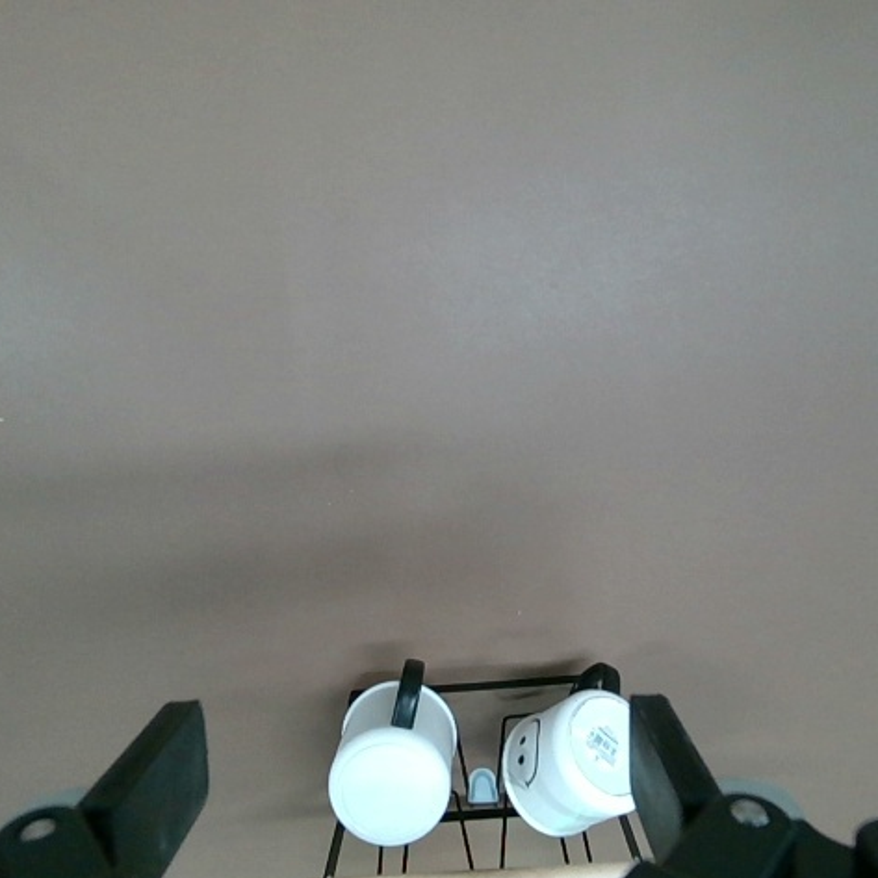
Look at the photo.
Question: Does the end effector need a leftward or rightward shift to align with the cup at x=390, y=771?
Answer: left

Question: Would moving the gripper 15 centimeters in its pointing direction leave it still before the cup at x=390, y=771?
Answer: yes

